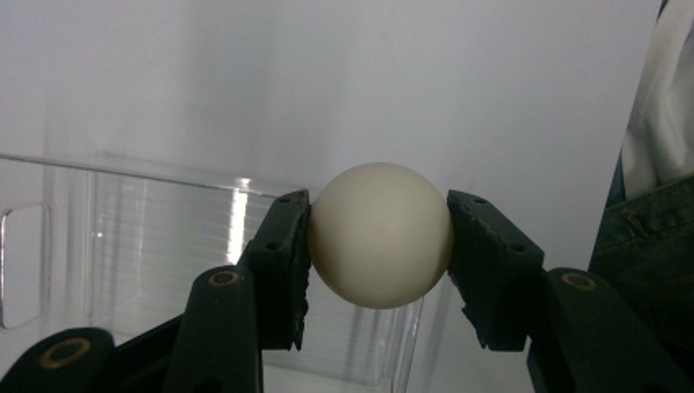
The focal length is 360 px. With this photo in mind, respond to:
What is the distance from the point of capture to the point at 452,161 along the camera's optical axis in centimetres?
25.4

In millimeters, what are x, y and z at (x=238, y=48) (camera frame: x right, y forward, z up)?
(-79, 256, 107)

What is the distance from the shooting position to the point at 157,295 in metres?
0.292

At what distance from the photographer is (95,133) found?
277 millimetres

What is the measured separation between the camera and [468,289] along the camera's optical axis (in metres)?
0.075

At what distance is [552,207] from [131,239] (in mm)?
324

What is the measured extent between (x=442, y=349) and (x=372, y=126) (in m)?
0.182

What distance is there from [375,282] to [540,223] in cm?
22.1

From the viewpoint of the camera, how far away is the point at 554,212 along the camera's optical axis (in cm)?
25.3

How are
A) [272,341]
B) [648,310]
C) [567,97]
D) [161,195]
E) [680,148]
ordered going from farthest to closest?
1. [648,310]
2. [680,148]
3. [161,195]
4. [567,97]
5. [272,341]

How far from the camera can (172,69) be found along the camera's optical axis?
0.263 metres

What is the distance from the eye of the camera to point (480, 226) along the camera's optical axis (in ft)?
0.237

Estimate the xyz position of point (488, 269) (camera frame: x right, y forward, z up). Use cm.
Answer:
(2.7, 6.8, -1.4)

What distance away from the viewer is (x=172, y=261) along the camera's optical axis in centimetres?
28.6

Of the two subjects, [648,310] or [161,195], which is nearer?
[161,195]

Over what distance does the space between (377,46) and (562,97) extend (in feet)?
0.430

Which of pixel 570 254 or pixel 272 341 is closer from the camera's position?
pixel 272 341
